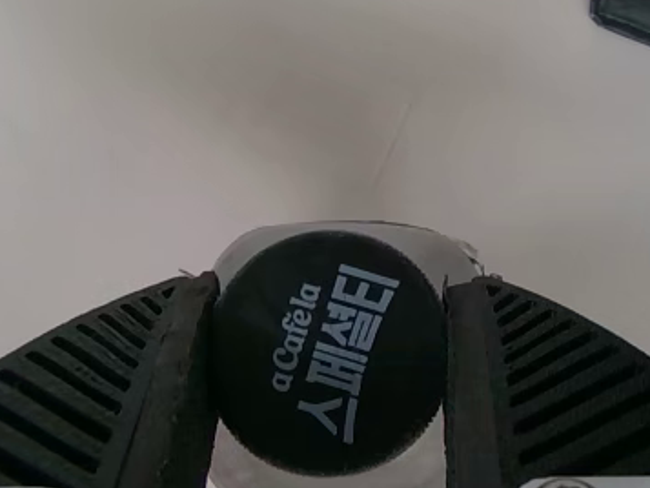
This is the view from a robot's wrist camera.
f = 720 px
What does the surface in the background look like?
A plain, pale greyish surface
Next, the distance between the bottle located at (x=326, y=352) and point (x=337, y=170). [centimeters]
Around 22 centimetres.
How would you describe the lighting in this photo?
Dim and soft
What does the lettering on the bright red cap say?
The cap is black, not red, and its lettering reads "a Caféla" with Korean text.
